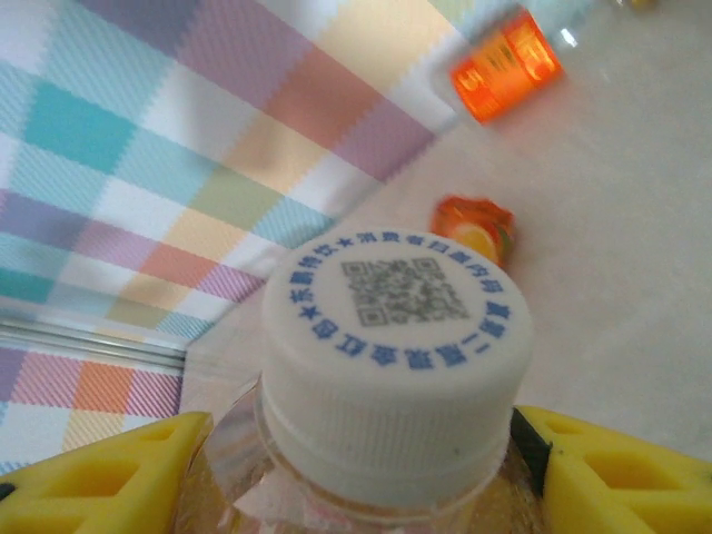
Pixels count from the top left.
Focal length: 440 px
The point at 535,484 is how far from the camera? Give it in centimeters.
8.2 cm
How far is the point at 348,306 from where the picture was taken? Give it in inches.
2.6 in
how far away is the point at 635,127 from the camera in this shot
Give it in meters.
0.305 m
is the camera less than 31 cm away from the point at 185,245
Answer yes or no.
no
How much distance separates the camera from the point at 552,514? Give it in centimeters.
7.5 cm
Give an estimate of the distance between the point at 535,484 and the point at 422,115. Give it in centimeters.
42.1 cm
